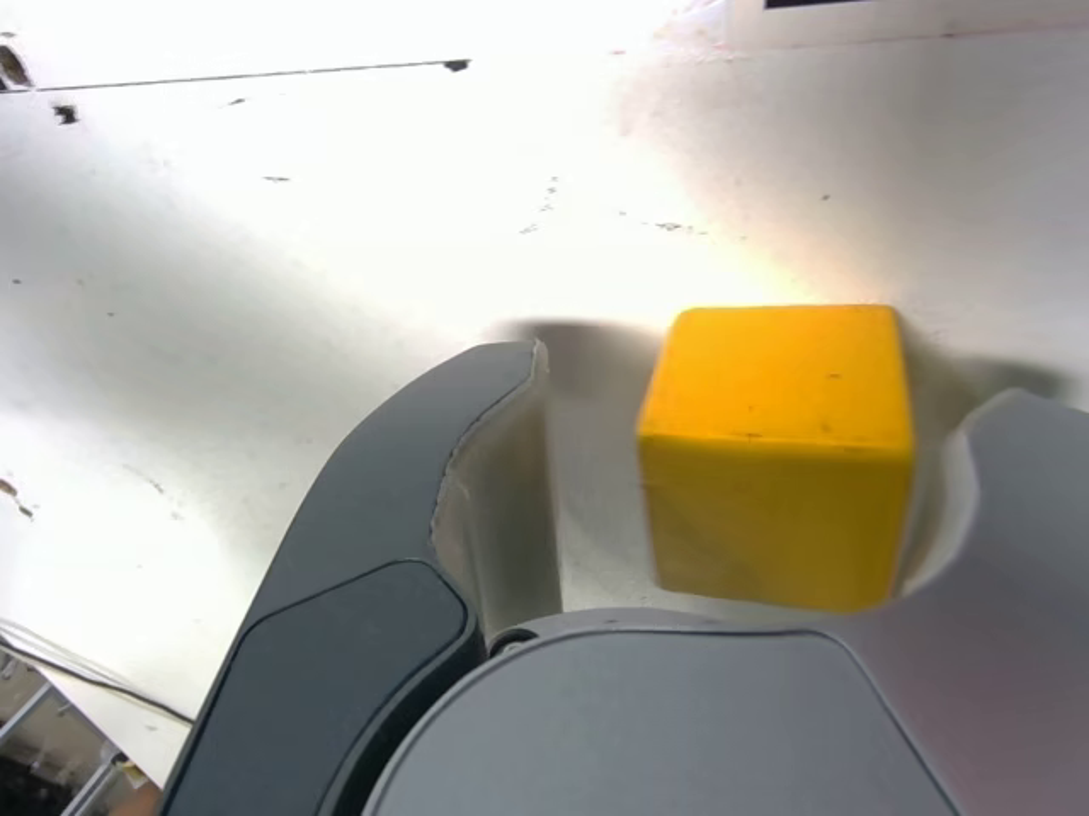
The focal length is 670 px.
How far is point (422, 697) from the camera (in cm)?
6.4
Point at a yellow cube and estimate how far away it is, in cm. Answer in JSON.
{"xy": [776, 446], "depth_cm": 9.5}
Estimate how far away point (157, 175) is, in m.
0.16
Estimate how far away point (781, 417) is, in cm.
9.9
